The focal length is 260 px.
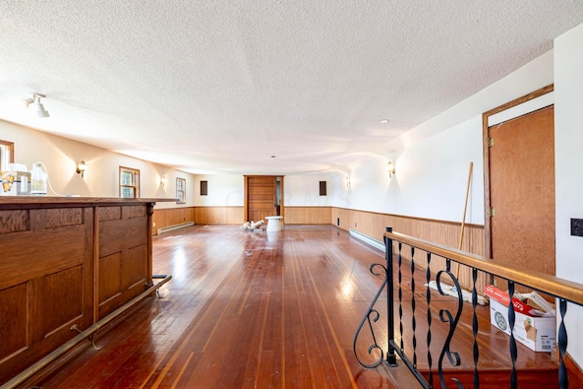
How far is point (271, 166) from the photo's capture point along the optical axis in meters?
8.82

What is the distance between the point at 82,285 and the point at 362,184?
7049 mm

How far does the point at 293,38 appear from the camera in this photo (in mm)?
1967

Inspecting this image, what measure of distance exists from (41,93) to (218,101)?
1.90 m

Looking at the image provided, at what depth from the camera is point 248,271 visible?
14.1 ft

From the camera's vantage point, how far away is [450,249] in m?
1.28

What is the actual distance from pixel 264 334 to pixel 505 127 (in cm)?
336

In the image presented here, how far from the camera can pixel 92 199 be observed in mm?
2054

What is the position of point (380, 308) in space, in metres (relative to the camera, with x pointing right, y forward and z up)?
(0.98, 2.86, -1.26)

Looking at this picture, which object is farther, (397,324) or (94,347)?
(397,324)

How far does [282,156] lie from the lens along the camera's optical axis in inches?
267

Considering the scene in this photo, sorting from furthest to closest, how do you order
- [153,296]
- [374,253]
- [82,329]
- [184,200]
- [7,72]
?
1. [184,200]
2. [374,253]
3. [153,296]
4. [7,72]
5. [82,329]

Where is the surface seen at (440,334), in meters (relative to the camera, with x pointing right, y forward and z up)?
(1.32, 2.30, -1.24)

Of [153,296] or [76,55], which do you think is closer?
[76,55]

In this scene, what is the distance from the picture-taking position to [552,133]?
2434mm

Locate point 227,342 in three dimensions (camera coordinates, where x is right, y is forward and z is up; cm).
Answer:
(-54, 218, -125)

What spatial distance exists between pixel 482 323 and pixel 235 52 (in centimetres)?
337

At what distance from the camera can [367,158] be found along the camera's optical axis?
269 inches

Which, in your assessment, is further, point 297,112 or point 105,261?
point 297,112

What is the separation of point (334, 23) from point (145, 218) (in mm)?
2821

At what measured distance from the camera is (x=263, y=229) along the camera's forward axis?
9992 millimetres

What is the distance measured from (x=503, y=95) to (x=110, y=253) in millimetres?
4259

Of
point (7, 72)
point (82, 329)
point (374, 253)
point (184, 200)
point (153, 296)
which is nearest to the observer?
point (82, 329)
